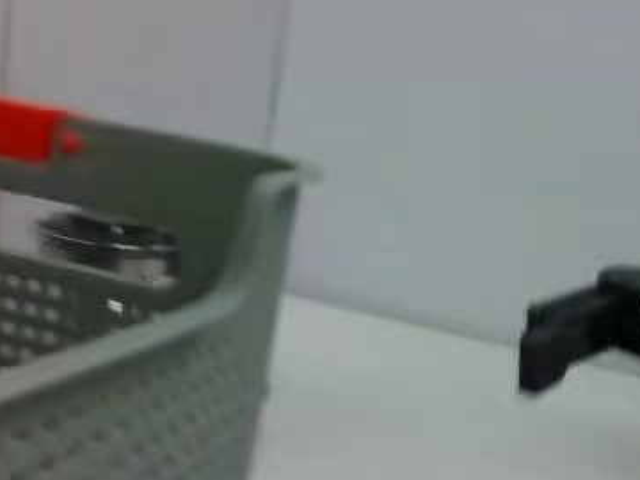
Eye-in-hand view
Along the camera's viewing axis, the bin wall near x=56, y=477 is 0.27 m out.
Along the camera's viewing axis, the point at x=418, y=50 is 0.94 m out.
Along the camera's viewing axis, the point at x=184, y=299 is 0.43 m out.
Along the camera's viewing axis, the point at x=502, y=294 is 0.93 m out.
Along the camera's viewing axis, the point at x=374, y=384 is 0.77 m out.
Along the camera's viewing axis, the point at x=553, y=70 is 0.89 m out.
